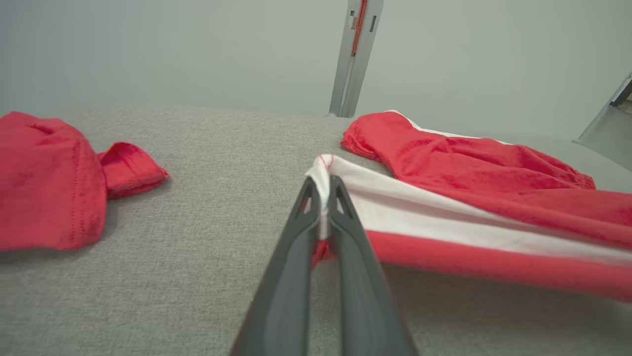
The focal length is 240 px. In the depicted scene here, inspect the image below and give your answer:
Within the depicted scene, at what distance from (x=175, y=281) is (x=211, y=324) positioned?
0.038m

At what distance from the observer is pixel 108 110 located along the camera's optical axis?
1.058 feet

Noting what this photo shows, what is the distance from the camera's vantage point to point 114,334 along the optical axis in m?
0.126

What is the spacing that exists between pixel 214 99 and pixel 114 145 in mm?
494

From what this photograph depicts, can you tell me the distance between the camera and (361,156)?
0.960 feet

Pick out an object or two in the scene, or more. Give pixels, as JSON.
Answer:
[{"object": "shorts", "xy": [444, 198]}]

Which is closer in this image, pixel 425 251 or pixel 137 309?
pixel 425 251

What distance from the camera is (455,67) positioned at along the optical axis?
2.164 feet

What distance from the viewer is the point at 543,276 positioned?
0.102 metres

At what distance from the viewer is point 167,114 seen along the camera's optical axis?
0.329 m

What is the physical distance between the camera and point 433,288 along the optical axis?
17.1cm

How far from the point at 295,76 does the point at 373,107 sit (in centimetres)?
24.0

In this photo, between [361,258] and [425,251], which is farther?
[425,251]

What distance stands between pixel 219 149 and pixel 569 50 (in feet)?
3.237

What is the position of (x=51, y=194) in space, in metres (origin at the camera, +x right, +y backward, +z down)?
(-0.172, -0.148, 0.016)

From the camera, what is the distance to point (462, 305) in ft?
0.540

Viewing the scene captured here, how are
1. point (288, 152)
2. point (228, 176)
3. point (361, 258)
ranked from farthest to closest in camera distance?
point (288, 152)
point (228, 176)
point (361, 258)

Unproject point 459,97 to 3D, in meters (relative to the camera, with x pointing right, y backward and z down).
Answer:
(0.431, -0.718, -0.216)
